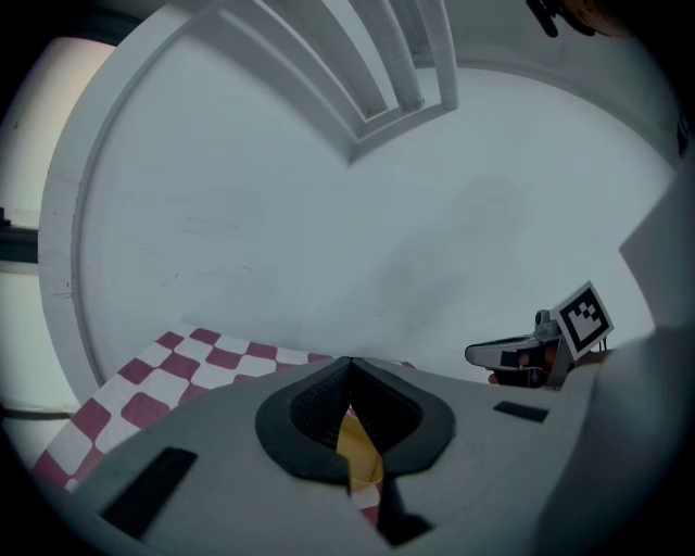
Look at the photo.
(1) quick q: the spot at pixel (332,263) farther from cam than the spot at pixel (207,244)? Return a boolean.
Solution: true
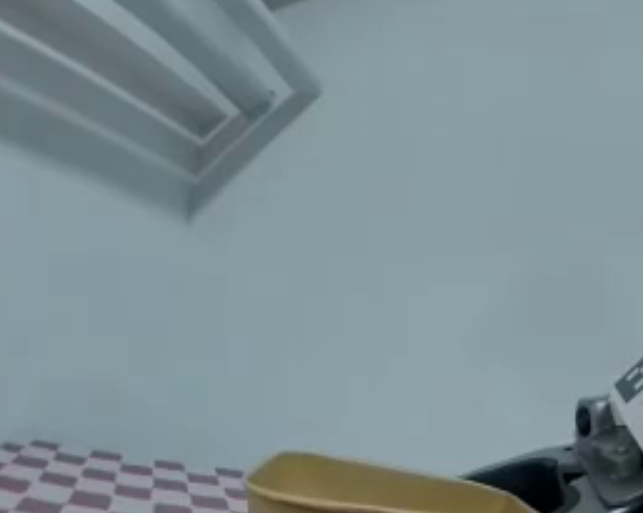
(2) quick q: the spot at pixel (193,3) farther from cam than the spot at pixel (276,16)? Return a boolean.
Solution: false
